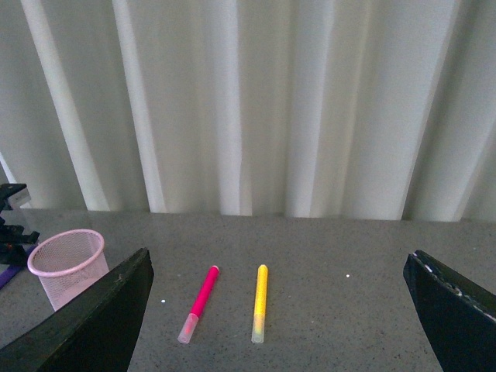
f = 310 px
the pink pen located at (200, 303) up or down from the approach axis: down
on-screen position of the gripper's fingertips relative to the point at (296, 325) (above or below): above
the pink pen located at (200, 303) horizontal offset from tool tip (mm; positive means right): -77
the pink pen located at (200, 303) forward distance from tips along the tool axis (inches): 8.8
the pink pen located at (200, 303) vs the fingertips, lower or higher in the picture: lower
